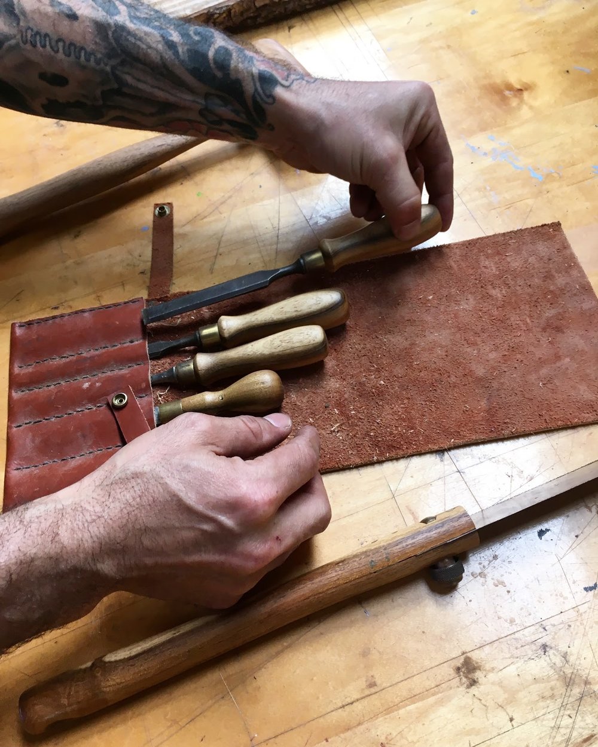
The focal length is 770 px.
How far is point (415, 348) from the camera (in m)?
0.619
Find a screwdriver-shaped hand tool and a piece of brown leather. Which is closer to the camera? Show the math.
Screwdriver-shaped hand tool: pixel (307, 263), depth: about 63.2 cm
Piece of brown leather: pixel (161, 253), depth: about 69.7 cm
Compare the depths: 63.2 < 69.7
Closer: screwdriver-shaped hand tool
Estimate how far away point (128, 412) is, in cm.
59.7
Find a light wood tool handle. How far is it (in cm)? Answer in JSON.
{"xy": [243, 623], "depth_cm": 52.0}
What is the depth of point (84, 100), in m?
0.643
